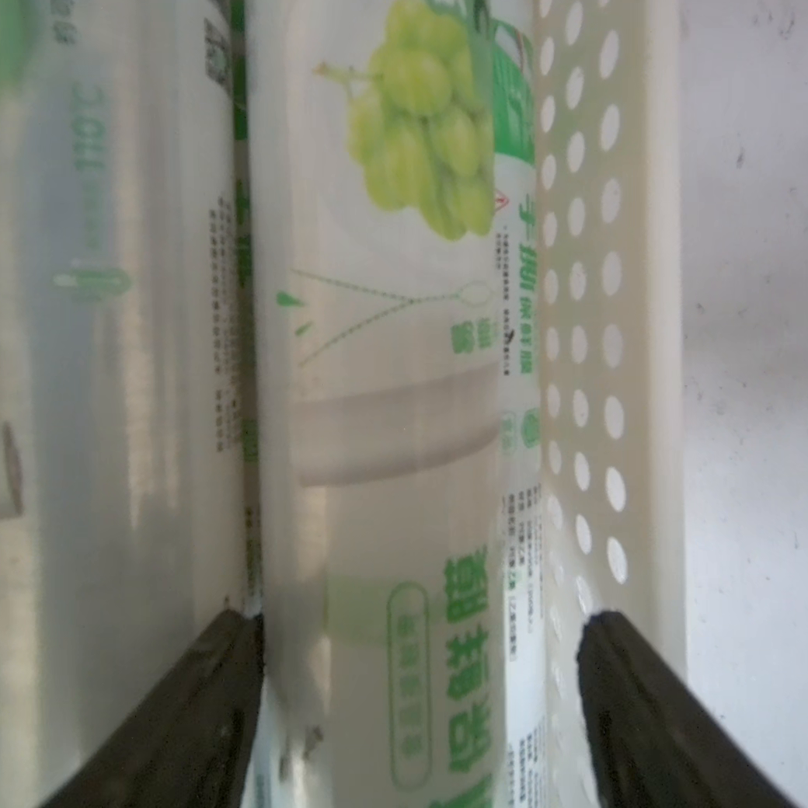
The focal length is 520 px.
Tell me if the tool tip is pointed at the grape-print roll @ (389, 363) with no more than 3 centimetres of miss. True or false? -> False.
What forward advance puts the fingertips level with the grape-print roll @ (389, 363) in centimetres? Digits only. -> 1.3
